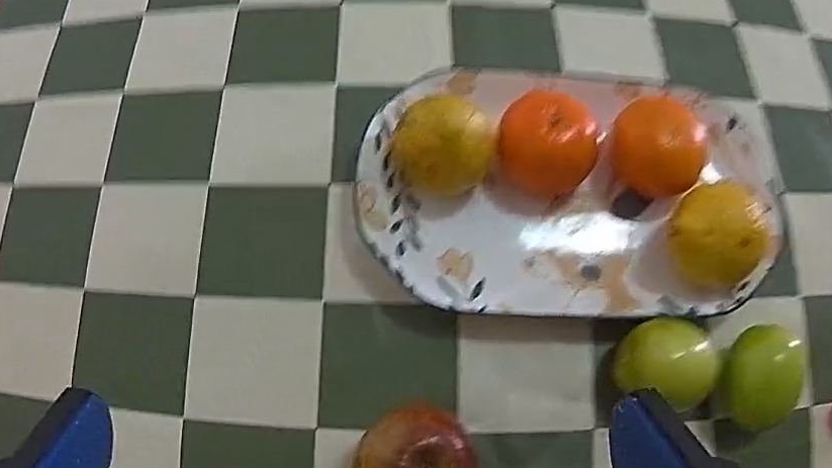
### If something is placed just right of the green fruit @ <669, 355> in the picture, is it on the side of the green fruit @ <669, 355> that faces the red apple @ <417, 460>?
no

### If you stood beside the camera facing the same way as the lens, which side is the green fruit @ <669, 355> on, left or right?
right

